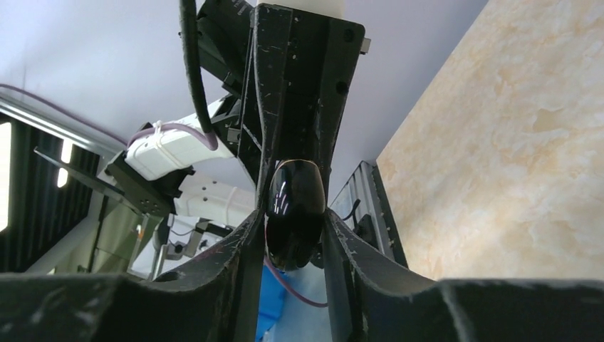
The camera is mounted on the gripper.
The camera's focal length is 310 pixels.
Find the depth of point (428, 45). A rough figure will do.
~64 cm
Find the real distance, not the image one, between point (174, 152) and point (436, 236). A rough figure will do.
~36 cm
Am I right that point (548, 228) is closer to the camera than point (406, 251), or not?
yes
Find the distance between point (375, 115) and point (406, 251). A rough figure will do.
~37 cm
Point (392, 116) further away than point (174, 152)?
yes
